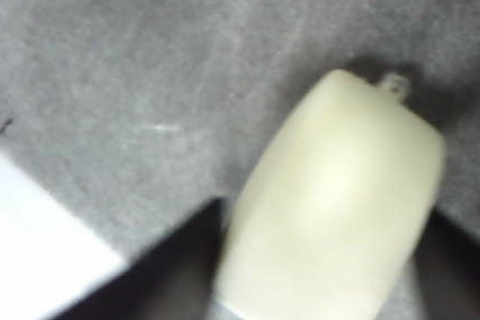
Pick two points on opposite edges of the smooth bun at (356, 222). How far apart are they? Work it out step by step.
True span ~ 3.7 cm
Edges: (258, 163), (411, 255)
Span in the image = sqrt((411 - 258)**2 + (255 - 163)**2) = 179 px
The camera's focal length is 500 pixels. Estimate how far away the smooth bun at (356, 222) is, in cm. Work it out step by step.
Depth = focal length * true span / span in the image = 500 * 3.7 / 179 = 10.3 cm
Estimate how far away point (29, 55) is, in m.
0.138
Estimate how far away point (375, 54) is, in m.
0.123
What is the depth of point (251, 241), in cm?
9.9
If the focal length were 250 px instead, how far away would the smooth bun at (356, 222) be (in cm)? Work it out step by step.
Depth = focal length * true span / span in the image = 250 * 3.7 / 179 = 5.2 cm
